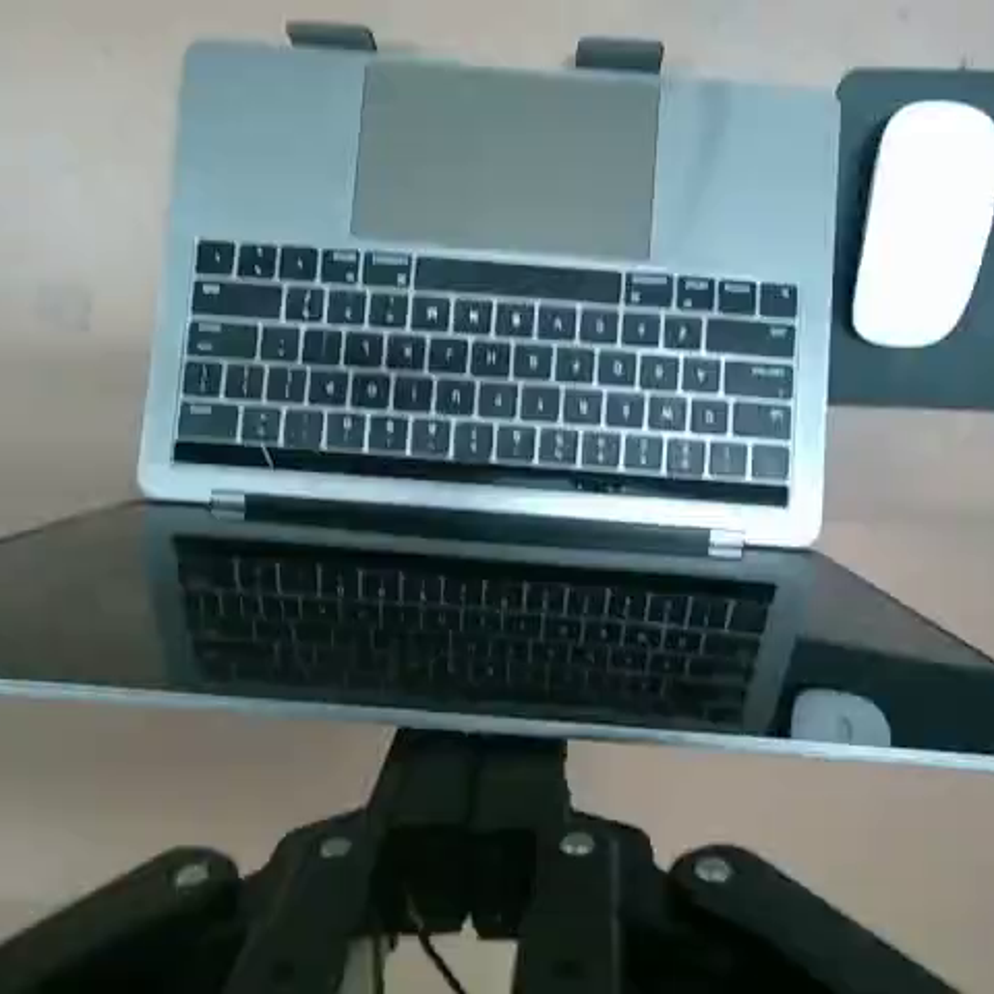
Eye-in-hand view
What's the real length of the laptop at pixel (464, 288), longest dimension? No need to be exact.
Answer:
In real life, the laptop at pixel (464, 288) is about 300 mm long.
What's the real length of the white mouse at pixel (937, 160), longest dimension? No need to be exact.
Answer:
In real life, the white mouse at pixel (937, 160) is about 113 mm long.
Looking at the picture, what's the actual width of the laptop at pixel (464, 288)? No need to be exact.
Answer:
The physical width of the laptop at pixel (464, 288) comes out to 202 mm.
How wide is the white mouse at pixel (937, 160), so I know how far to open the claw? No need to be exact.
Answer:
Width-wise, the white mouse at pixel (937, 160) comes in at 59 mm.
